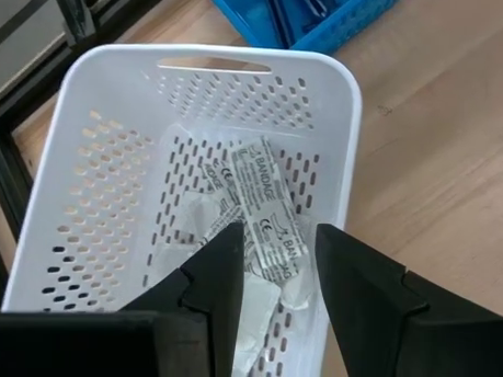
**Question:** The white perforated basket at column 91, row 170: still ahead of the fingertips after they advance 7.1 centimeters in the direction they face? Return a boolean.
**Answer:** True

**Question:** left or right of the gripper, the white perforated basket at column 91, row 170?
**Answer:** Left.

